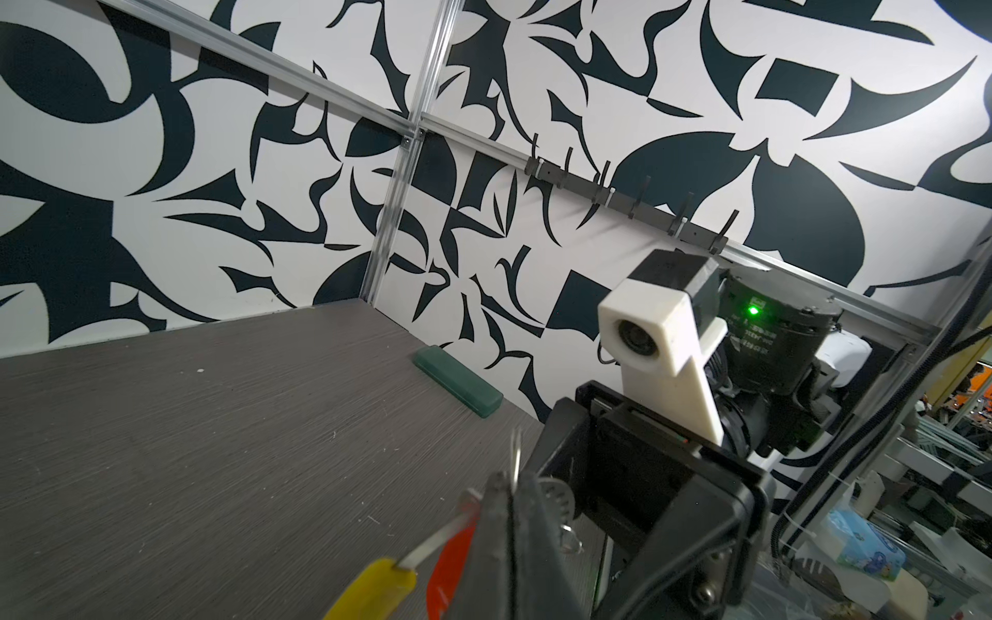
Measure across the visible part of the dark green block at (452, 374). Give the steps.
Real size ≈ 20.0 cm
Opposite edges: (420, 349), (496, 409)
Size in pixels = sqrt((496 - 420)^2 + (409 - 349)^2) = 97 px
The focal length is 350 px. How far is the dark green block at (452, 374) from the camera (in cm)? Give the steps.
Distance = focal length * real size / size in pixels = 350 * 20.0 / 97 = 72.2 cm
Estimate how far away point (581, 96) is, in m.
0.694
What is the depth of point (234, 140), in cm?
54.1
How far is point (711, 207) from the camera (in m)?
0.630
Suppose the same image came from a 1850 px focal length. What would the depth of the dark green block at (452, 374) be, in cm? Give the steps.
Distance = focal length * real size / size in pixels = 1850 * 20.0 / 97 = 381.4 cm
